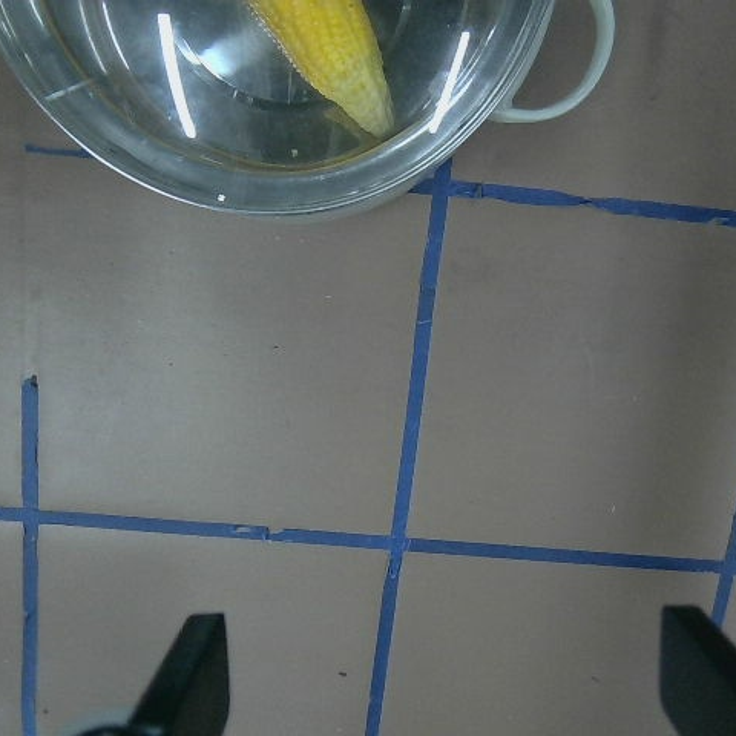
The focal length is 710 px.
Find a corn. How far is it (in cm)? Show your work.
Position in the image: (327, 39)
Edges: (304, 76), (371, 28)
Size in the image = sqrt((371 - 304)^2 + (76 - 28)^2) = 82 px
Physical size: about 4.0 cm
Distance from the camera = focal length * physical size / size in the image = 710 * 4.0 / 82 = 34.6 cm
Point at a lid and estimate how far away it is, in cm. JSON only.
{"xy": [193, 95], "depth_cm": 38.9}
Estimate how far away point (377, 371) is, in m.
0.459
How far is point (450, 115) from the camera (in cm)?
30.6
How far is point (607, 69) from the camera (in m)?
0.425
